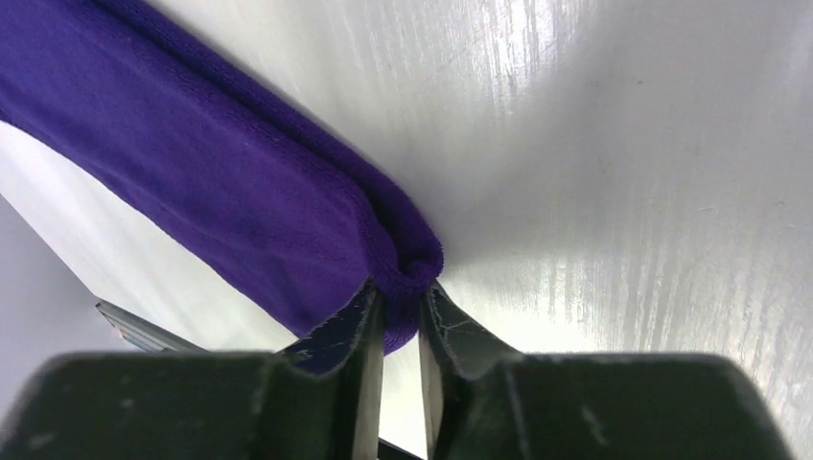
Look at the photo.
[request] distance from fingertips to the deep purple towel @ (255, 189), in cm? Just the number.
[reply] 7.0
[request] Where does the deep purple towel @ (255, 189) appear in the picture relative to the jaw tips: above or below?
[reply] above
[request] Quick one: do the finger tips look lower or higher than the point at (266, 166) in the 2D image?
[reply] lower
